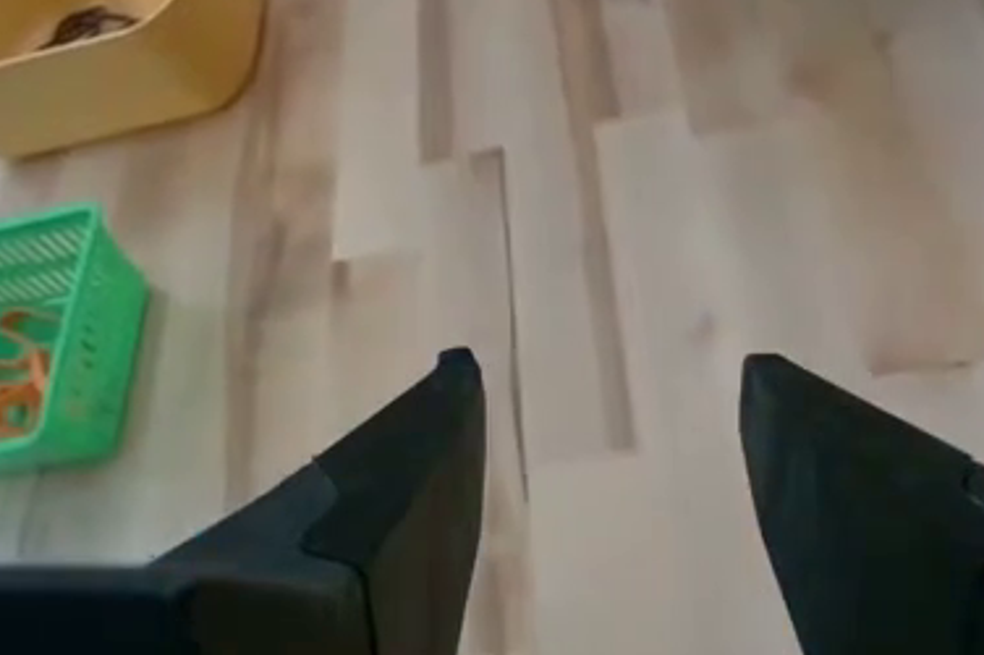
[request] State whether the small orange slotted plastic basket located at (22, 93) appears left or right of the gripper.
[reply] Left
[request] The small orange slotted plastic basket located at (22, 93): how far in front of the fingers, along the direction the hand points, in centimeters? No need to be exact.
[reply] 33 centimeters
